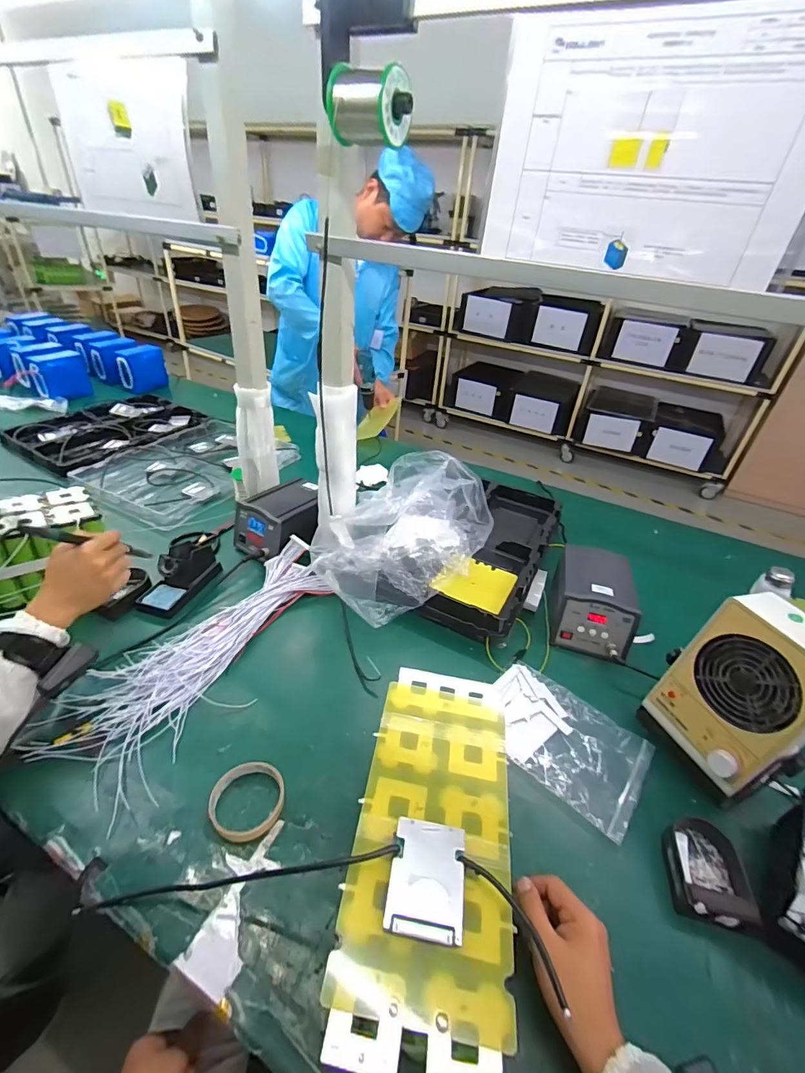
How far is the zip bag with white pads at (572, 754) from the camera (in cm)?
65.6
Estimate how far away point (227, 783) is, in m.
0.52
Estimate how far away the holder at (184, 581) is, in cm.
81.3
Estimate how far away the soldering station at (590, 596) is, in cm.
83.0
